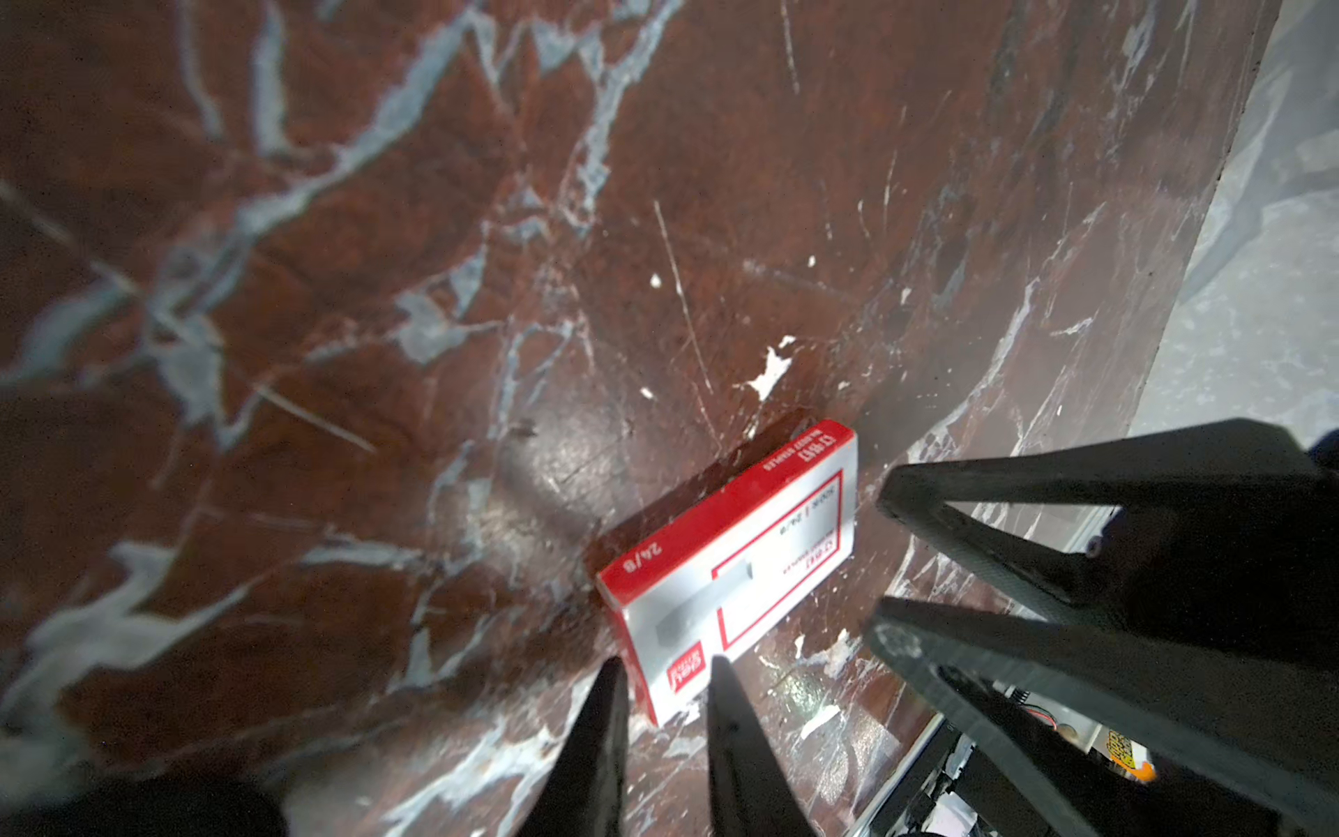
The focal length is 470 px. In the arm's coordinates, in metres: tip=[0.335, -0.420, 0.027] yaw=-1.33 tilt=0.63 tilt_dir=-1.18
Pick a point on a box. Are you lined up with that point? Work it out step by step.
Box: pixel (713, 579)
Where the gripper would land if it went straight down: (654, 678)
Gap right in the picture ≈ 0.014 m
Gap up in the picture ≈ 0.016 m
Picture right, in the arm's axes = (cos(yaw), sin(yaw)) = (cos(-1.33), sin(-1.33)) = (0.238, -0.971)
Picture up, in the arm's axes = (-sin(yaw), cos(yaw)) = (0.971, 0.238)
Move = gap right × picture right + gap up × picture up = 0.014 × (0.238, -0.971) + 0.016 × (0.971, 0.238) = (0.019, -0.010) m
Goal = tip + move = (0.335, -0.420) + (0.019, -0.010) = (0.354, -0.430) m
Distance to move = √(0.019² + (-0.010)²) = 0.021 m
Lined up (within 0.02 m)? 0.021 ≥ 0.02, so no
